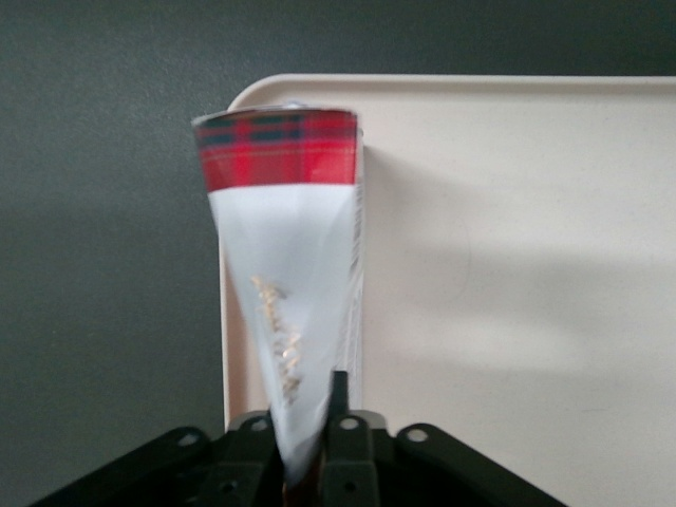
Q1. Who's closer to the camera, the red cookie box located at (281, 265) or the cream-white tray located at (507, 265)?
a. the red cookie box
b. the cream-white tray
A1. a

Q2. How far away does the point at (493, 69) sit from the point where this was shot?
a. 188 millimetres
b. 1171 millimetres
c. 636 millimetres
d. 346 millimetres
A2. a

Q3. The point at (380, 133) vs the point at (352, 491): how much deeper into the scene is the first?
a. 64 millimetres
b. 112 millimetres
A3. b

Q4. Between the point at (546, 423) and the red cookie box located at (281, 265), what's the distance?
a. 176 millimetres
b. 294 millimetres
A4. a

